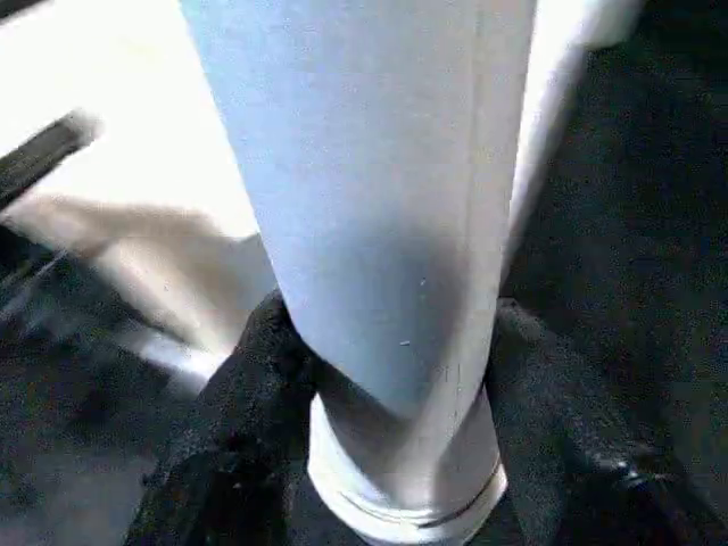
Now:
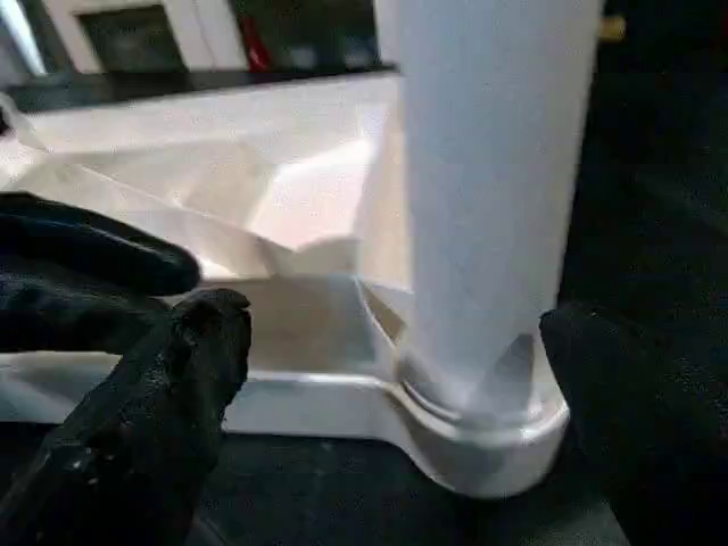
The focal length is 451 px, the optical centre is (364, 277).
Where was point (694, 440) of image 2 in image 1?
on the gripper
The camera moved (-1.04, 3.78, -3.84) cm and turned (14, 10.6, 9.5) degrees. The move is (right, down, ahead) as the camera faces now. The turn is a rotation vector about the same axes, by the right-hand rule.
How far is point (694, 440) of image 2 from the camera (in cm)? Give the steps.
Match in image 1: it moves with the camera, so can't triangulate
Estimated depth: about 6.9 cm
